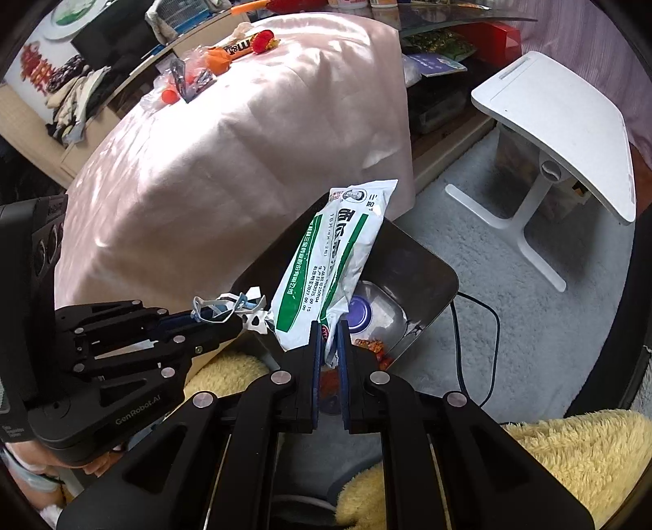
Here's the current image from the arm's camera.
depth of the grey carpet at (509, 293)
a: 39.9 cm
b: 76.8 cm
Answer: a: 39.9 cm
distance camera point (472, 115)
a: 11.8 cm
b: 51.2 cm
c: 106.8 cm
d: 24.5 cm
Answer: b: 51.2 cm
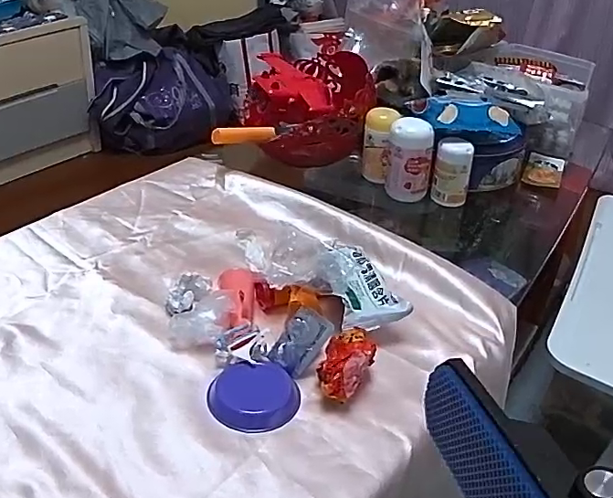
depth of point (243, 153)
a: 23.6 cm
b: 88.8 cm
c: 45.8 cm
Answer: b: 88.8 cm
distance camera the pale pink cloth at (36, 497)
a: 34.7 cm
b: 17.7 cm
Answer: a: 34.7 cm
